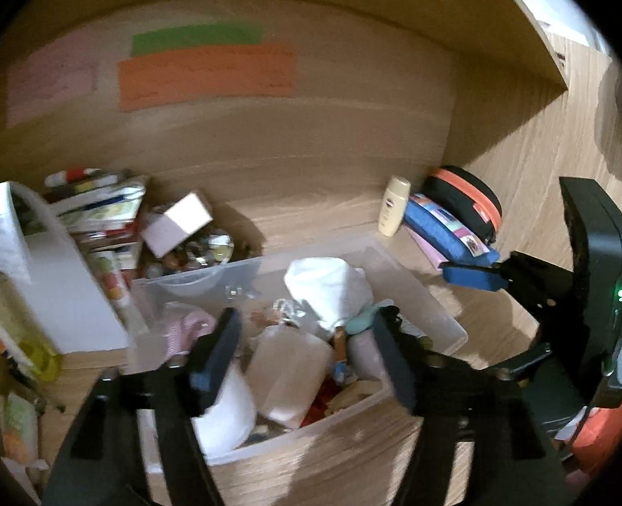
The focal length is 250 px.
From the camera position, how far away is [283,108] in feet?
0.856

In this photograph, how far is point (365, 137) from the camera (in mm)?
332

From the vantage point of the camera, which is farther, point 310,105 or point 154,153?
point 310,105

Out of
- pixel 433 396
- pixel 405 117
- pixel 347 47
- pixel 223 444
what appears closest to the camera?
pixel 433 396

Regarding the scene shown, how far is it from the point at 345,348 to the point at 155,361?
0.152 metres

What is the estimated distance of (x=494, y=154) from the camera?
12.25 inches

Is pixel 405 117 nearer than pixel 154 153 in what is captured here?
No

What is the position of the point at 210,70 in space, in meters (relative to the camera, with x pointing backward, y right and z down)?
(-0.197, -0.107, -0.194)

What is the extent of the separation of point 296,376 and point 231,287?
0.400 feet

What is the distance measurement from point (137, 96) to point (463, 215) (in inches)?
18.38

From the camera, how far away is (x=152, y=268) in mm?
218

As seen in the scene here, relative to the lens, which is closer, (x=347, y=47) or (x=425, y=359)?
(x=425, y=359)

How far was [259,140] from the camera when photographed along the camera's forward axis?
0.275m

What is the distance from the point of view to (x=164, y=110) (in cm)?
20.2

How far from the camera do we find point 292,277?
23.5cm

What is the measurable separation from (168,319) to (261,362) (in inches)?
3.40

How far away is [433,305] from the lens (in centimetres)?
20.6

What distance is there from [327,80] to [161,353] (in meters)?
0.340

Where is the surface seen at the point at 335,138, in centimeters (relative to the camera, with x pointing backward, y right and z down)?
(-31.6, 3.4, -15.7)

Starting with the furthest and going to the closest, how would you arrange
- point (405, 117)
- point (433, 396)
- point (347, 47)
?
point (405, 117)
point (347, 47)
point (433, 396)

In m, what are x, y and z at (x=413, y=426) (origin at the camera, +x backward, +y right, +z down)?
(-0.175, 0.095, 0.161)

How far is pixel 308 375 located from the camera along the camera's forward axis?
15.8 centimetres

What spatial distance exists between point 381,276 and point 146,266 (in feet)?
0.834
